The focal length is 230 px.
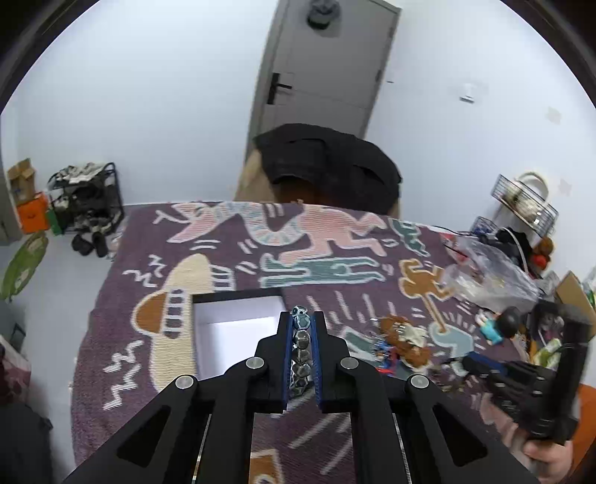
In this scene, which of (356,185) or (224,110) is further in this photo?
(224,110)

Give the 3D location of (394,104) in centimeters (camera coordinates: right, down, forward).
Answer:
(64.1, -105.5, 120.3)

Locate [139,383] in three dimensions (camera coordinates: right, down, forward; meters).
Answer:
(-0.175, 0.136, 0.177)

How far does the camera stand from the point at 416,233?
1.793 ft

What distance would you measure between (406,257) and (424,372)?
0.273 m

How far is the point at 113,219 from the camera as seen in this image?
1278 millimetres

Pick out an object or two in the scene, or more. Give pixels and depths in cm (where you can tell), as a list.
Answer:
- patterned purple rug (149, 372): 19.1 cm
- black box (238, 298): 24.6 cm
- beaded bracelet (302, 350)

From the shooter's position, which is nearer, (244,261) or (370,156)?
(244,261)

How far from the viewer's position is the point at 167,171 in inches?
54.30

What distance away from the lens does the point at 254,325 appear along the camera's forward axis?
27.5 cm

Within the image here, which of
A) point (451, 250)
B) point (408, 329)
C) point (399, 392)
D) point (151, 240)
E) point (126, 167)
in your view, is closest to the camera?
point (399, 392)

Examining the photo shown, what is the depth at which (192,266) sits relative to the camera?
12.84 inches

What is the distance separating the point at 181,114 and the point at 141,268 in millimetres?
1394

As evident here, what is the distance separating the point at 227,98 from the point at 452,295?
1.574m

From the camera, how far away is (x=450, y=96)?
0.780 meters

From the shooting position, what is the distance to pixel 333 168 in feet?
2.111

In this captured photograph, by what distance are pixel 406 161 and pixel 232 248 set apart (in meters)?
1.263

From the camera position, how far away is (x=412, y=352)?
0.253 meters
